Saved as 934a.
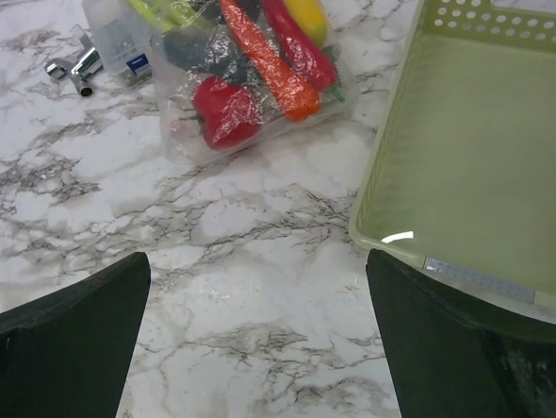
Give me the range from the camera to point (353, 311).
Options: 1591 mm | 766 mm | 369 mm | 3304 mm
369 mm

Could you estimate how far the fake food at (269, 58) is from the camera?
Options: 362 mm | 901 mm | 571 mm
362 mm

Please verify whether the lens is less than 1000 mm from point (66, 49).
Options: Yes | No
Yes

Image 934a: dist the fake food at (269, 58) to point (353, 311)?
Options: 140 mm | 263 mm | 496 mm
263 mm

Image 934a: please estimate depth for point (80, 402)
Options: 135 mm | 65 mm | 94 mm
94 mm

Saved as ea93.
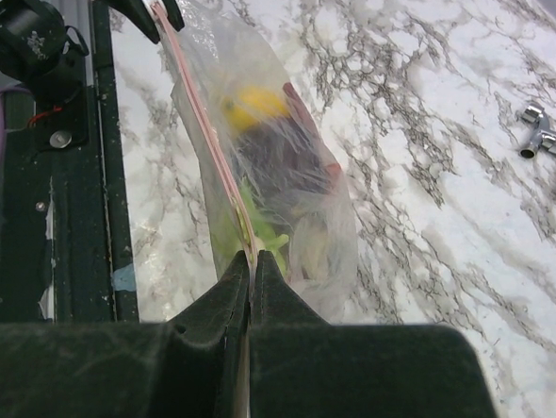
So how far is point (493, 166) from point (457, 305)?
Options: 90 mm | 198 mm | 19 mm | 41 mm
198 mm

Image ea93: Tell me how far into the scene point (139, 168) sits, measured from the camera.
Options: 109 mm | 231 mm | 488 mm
488 mm

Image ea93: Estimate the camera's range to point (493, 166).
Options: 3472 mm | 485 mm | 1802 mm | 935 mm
485 mm

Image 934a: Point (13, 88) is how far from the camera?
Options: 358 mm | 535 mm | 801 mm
535 mm

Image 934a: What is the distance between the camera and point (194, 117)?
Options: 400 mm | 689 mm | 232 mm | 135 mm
400 mm

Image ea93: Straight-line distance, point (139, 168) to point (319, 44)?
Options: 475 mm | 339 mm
339 mm

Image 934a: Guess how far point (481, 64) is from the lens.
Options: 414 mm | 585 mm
414 mm

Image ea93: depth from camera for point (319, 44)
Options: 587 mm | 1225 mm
587 mm

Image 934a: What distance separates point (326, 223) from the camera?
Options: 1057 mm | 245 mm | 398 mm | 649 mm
398 mm

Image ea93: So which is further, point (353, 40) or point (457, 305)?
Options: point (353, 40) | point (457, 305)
point (353, 40)

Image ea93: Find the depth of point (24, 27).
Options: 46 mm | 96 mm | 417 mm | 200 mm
417 mm

